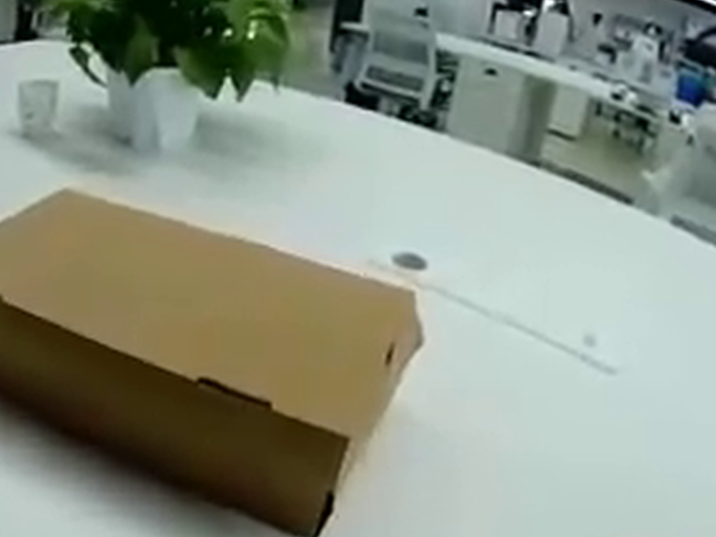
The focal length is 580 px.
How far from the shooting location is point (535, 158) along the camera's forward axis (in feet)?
12.46

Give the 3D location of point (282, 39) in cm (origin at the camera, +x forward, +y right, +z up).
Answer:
(79.7, -10.2, 33.3)

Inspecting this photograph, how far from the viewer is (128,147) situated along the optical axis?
80.9cm

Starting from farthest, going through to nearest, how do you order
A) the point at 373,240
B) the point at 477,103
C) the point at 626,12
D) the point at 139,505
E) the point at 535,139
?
the point at 626,12
the point at 535,139
the point at 477,103
the point at 373,240
the point at 139,505

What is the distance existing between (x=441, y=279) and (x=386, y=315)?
0.27 metres

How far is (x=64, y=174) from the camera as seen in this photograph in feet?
2.24

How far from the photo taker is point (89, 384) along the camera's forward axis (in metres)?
0.30

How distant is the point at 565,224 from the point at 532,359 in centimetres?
40.3

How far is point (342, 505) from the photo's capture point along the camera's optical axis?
1.097ft

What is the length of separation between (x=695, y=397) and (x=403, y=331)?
1.191 feet

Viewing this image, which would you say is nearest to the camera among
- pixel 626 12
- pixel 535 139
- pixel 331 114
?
pixel 331 114

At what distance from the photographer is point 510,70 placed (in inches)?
118.72

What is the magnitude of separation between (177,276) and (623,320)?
49.9 cm

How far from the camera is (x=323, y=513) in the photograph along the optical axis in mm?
298

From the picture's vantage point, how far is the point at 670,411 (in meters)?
0.48

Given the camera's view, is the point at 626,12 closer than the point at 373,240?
No

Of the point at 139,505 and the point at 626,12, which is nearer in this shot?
the point at 139,505

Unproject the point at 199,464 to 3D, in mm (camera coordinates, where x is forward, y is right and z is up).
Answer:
(305, -86, -110)

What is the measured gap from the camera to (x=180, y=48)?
2.319 ft

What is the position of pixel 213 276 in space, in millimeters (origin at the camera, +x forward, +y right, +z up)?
(364, -92, -5)

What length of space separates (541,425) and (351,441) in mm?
232

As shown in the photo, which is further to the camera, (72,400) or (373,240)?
(373,240)

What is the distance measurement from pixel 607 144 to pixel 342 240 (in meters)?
5.17
